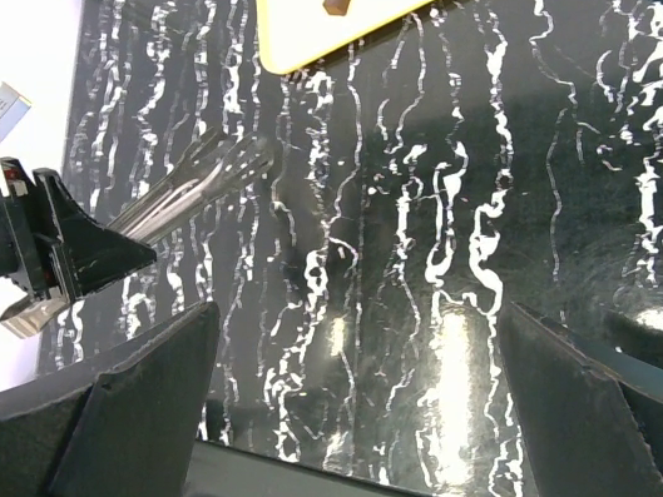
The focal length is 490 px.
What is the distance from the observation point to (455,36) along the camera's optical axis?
0.43 m

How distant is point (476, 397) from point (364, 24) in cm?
36.3

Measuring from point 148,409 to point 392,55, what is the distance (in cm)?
43.3

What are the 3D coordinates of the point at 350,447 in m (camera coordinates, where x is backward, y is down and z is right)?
(-0.435, 0.177, 0.017)

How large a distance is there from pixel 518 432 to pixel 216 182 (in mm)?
322

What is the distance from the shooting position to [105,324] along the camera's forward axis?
27.00 inches

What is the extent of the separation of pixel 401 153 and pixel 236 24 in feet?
1.02

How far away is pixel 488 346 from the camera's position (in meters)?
0.38

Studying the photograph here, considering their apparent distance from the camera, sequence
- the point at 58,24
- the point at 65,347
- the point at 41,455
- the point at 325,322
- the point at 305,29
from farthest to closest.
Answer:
the point at 58,24 → the point at 65,347 → the point at 305,29 → the point at 325,322 → the point at 41,455

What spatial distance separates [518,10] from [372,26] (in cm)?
13.9

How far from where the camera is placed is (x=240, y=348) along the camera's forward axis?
1.740 feet

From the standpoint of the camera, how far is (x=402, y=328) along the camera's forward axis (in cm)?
42.0

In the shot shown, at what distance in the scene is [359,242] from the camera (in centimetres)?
45.9

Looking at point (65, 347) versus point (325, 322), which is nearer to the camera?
point (325, 322)

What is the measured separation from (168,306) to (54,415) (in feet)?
1.85

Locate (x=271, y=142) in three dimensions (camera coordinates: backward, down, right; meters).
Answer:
(-0.544, -0.117, -0.066)

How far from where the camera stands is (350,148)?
0.48 meters

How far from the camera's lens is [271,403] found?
0.49 meters

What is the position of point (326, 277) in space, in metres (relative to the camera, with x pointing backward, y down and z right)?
(-0.475, 0.028, -0.004)

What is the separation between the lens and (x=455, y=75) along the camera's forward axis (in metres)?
0.42

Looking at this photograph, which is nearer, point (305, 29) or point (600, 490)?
point (600, 490)

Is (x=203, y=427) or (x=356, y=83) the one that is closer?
(x=356, y=83)

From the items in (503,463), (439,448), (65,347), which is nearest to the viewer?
(503,463)
